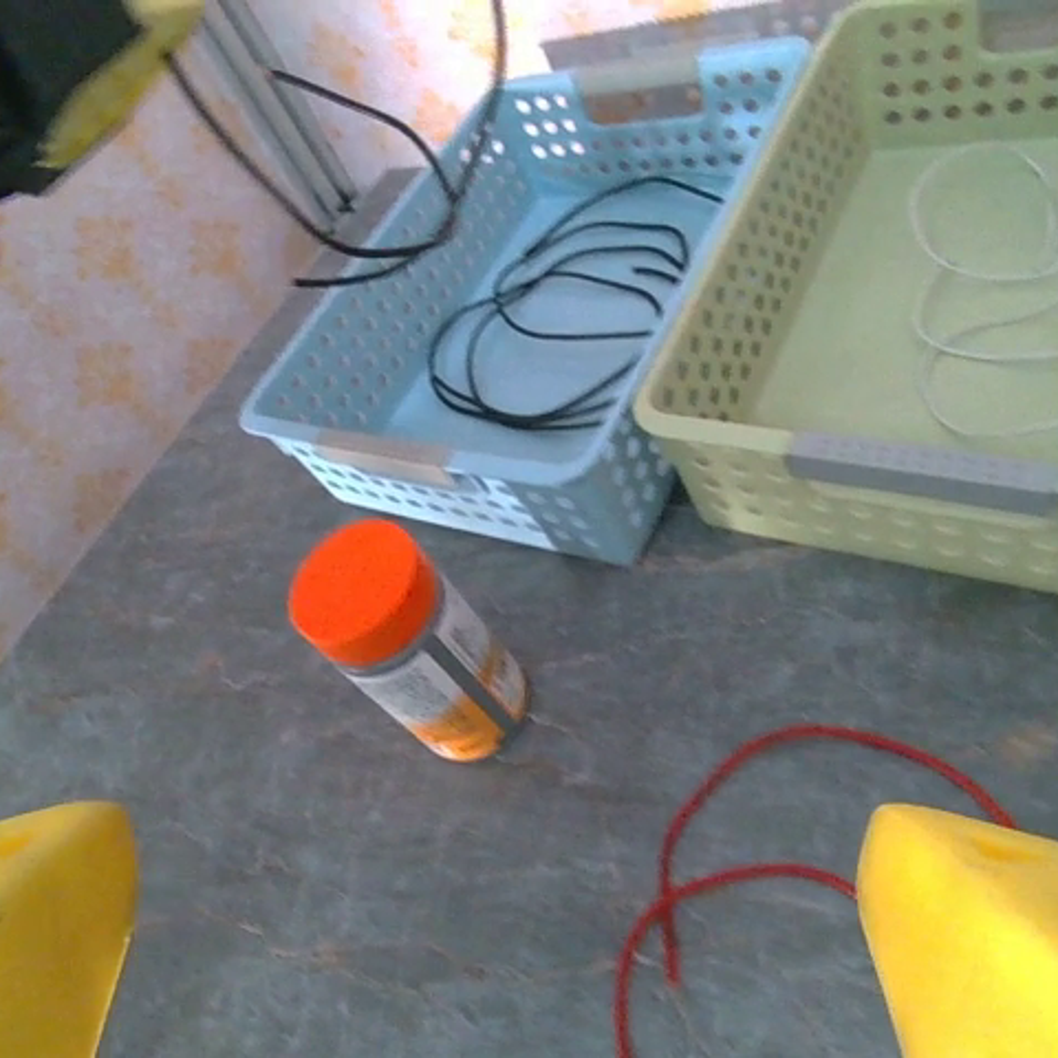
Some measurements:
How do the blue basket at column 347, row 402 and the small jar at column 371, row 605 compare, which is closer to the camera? The small jar is nearer.
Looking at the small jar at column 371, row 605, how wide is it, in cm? That'd be about 4.9 cm.
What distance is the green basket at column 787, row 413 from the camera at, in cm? 40.4 cm from the camera.
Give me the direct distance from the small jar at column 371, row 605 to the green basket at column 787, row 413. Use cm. Around 22.5 cm, point to point.
